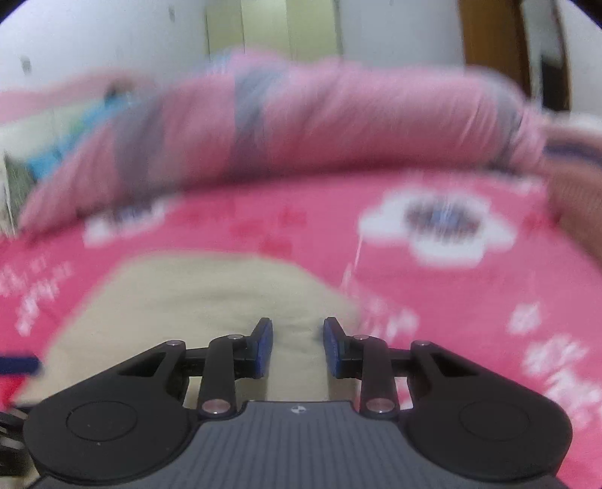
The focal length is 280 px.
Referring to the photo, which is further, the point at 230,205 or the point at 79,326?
the point at 230,205

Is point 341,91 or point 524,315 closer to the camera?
point 524,315

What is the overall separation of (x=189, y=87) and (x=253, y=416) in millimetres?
579

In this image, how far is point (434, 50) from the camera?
63.96 inches

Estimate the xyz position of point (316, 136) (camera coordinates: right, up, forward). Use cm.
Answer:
(3.3, 23.4, 50.2)

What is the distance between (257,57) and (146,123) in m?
0.483

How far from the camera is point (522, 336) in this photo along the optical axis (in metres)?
0.161

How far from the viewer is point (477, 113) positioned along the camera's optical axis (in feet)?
1.513

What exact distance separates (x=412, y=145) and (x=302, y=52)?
5.602 ft

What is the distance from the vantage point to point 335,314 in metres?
0.154

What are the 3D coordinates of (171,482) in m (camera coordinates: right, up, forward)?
(-0.022, -0.038, 0.032)

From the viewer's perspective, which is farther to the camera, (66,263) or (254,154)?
(254,154)

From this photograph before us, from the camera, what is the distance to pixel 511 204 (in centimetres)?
40.3

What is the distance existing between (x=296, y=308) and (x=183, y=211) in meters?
0.435

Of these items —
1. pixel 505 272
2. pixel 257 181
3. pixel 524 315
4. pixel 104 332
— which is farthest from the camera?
pixel 257 181

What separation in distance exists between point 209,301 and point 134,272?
0.089 meters

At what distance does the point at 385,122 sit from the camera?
47.6cm

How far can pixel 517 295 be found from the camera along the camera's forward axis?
20.5cm

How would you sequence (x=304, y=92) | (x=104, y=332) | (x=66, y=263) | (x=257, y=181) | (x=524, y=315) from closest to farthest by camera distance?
(x=104, y=332) → (x=524, y=315) → (x=66, y=263) → (x=304, y=92) → (x=257, y=181)

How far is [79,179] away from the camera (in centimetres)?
46.0

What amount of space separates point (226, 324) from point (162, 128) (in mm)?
494

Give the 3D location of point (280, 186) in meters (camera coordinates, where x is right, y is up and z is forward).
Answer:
(-0.036, 0.144, 0.553)

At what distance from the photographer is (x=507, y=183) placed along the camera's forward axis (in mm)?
504
